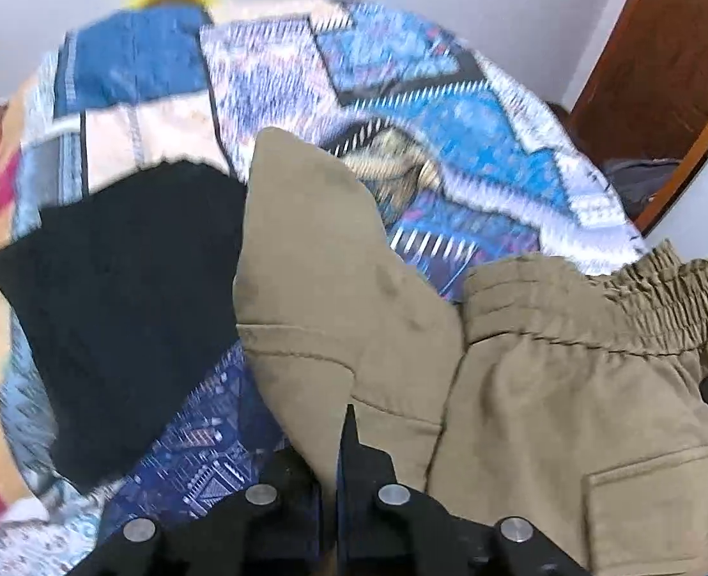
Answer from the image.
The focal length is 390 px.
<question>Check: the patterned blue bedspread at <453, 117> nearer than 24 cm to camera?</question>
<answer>No.</answer>
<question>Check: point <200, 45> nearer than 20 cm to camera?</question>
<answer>No.</answer>
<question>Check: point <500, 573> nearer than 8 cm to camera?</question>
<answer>Yes.</answer>
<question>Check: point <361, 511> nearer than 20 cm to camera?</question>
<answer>Yes.</answer>
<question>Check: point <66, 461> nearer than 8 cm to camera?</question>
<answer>No.</answer>
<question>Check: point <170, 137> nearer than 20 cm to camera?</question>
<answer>No.</answer>
